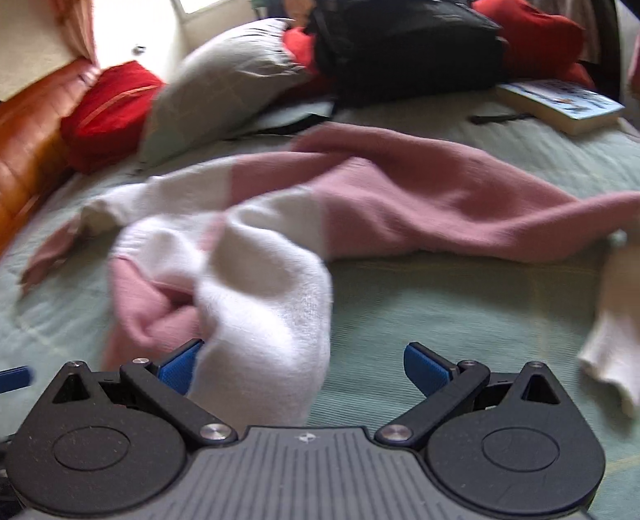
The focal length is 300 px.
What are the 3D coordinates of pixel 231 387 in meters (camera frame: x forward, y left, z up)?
(0.110, 0.035, -0.050)

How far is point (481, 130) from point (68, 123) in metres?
1.31

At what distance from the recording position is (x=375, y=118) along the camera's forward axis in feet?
1.46

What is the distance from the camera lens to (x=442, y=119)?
394mm

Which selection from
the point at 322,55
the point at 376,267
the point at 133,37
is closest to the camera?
the point at 376,267

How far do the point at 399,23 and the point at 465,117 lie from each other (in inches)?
7.08

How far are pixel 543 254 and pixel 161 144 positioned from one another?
0.72m

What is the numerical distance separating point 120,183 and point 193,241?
49.3 cm

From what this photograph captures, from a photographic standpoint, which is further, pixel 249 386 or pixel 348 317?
pixel 348 317

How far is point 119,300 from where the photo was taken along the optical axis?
184 millimetres

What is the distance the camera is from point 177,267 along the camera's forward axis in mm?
217

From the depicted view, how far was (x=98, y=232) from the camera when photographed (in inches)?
16.87

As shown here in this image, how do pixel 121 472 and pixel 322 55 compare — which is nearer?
pixel 121 472

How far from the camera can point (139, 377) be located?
0.234 feet

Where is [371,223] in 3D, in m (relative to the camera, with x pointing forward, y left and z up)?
(0.220, -0.037, 0.027)

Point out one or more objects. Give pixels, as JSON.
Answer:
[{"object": "bunched white sleeve", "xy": [268, 319]}, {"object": "wooden headboard", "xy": [13, 146]}]

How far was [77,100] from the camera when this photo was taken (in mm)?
1016

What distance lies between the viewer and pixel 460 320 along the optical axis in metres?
0.18
